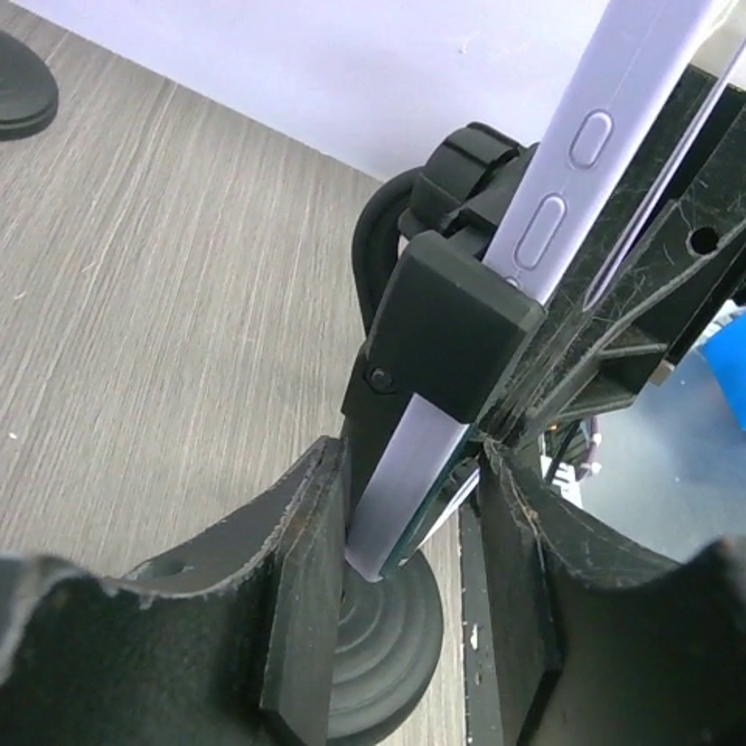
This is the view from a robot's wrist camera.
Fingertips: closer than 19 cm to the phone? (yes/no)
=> Yes.
